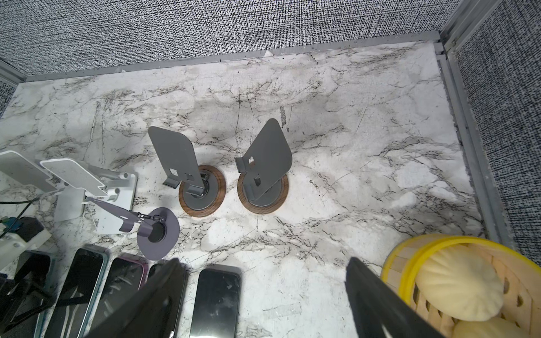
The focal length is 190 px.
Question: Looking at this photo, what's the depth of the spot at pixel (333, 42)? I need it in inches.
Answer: 16.7

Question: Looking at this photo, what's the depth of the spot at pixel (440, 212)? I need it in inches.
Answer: 11.4

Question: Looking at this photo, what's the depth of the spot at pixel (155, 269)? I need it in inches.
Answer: 13.1

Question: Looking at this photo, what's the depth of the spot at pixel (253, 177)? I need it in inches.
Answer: 11.0

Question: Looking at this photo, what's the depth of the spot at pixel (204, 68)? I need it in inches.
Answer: 18.4

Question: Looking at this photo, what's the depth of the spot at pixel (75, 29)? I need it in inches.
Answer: 18.4

